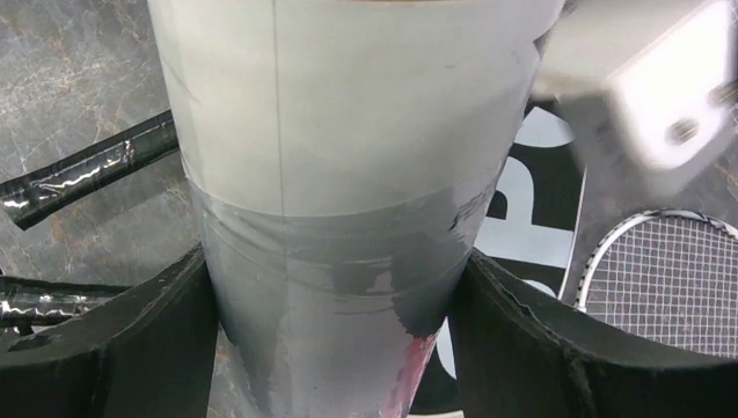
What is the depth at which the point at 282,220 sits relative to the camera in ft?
0.288

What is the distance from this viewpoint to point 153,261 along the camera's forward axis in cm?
34.0

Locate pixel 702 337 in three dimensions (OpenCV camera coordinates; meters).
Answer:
(0.307, 0.118, 0.480)

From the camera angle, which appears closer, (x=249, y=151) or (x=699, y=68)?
(x=249, y=151)

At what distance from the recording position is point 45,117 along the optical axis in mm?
317

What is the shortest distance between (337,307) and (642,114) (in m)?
0.102

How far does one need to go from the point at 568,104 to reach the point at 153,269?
0.290 m

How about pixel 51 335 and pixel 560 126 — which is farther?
pixel 560 126

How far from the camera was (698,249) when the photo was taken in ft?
1.564

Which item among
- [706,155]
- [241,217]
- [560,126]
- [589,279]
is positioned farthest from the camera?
[589,279]

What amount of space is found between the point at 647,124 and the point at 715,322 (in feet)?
1.440

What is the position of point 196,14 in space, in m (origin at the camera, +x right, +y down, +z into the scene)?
(-0.024, -0.027, 0.066)

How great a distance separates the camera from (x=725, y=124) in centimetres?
15.0

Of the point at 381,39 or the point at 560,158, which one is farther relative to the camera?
the point at 560,158

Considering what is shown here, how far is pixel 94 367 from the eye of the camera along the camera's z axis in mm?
65

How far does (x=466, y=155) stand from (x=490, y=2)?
2.7 centimetres

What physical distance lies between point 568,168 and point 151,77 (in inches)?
12.30

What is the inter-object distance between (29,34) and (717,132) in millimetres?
376

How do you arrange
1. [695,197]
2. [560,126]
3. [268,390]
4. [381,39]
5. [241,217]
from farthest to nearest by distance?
1. [695,197]
2. [560,126]
3. [268,390]
4. [241,217]
5. [381,39]

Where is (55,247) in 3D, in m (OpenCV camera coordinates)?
(-0.209, 0.026, 0.322)

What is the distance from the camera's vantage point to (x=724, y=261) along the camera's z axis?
48.7cm

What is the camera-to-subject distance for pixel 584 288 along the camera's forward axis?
427 mm

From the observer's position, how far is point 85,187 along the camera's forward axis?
0.282 meters
